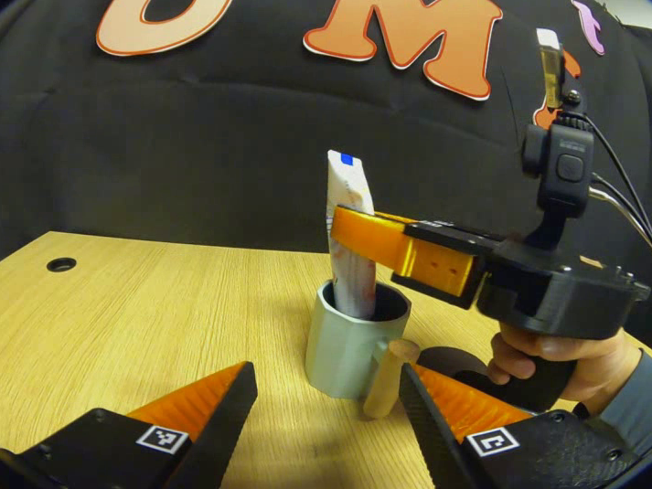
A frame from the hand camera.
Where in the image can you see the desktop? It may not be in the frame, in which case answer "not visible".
(129, 334)

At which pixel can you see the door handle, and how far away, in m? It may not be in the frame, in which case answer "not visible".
not visible

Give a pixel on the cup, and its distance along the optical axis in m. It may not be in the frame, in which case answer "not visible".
(345, 354), 0.213 m

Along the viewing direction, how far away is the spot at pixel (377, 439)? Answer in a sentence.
It's roughly 0.190 m from the lens.

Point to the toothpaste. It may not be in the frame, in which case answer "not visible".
(353, 284)

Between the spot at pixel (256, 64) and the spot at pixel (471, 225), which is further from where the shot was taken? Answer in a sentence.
I'd go with the spot at pixel (471, 225).

